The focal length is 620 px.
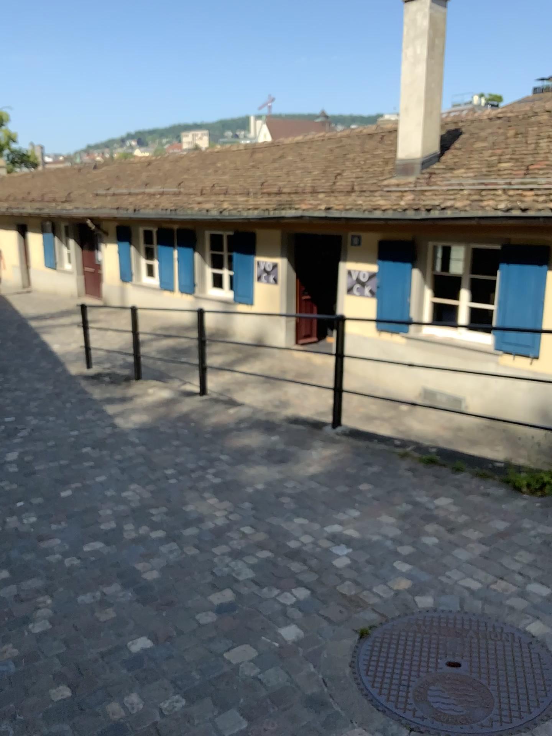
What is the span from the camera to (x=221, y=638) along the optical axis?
249 centimetres

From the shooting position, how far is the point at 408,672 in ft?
7.27

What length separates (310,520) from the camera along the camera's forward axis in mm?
3588

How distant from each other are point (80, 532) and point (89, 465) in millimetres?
1228

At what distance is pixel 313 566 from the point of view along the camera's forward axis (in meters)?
3.04

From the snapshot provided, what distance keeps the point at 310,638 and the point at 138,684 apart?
67cm

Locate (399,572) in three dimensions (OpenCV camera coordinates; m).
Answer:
(0.58, 0.97, 2.93)

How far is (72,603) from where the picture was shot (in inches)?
111

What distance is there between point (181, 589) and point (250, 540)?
569 millimetres

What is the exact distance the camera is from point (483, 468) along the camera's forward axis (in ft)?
13.7

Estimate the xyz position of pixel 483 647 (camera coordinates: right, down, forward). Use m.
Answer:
(0.77, 1.06, 2.34)

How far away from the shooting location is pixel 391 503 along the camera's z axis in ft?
12.3

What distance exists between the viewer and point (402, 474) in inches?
167

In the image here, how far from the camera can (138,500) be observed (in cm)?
402

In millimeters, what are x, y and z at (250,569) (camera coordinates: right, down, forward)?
(-133, 998, 3049)

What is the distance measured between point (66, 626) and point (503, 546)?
2.10 metres
